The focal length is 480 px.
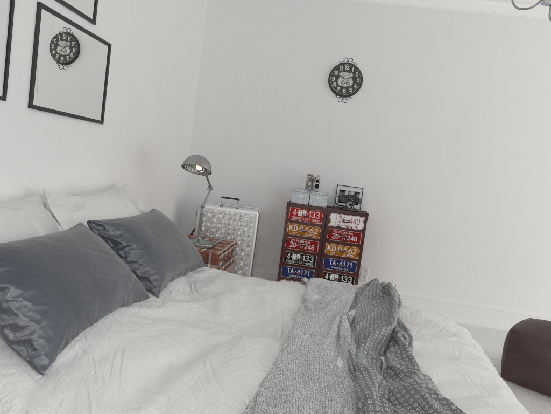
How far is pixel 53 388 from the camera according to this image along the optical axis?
1370mm

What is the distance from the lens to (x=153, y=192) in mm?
3972

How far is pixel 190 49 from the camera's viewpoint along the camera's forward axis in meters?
4.40

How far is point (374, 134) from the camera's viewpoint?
15.0 feet

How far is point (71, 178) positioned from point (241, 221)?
2022 millimetres

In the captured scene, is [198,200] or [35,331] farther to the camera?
[198,200]

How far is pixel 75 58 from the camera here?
8.37 feet

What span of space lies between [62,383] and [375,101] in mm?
3858

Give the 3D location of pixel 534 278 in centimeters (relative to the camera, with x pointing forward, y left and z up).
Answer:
(450, -244, -68)

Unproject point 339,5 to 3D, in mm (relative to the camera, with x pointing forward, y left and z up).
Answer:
(4543, -607, 1919)

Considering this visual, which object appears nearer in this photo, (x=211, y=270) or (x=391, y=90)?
(x=211, y=270)

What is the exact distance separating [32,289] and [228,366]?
2.21ft

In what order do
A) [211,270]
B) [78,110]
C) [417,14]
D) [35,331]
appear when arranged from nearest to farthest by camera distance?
[35,331] < [78,110] < [211,270] < [417,14]

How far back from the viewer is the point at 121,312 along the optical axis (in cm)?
186

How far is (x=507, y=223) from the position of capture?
14.7ft

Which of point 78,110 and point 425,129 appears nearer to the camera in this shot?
point 78,110

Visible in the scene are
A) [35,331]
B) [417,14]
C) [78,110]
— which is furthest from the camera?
[417,14]

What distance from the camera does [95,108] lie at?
284cm

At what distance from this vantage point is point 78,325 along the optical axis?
1580 millimetres

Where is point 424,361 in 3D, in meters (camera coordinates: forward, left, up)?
(1.94, -0.60, -0.63)

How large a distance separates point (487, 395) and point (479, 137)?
3.24 m

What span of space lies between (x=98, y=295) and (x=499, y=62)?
4155 mm

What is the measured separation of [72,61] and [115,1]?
62 centimetres
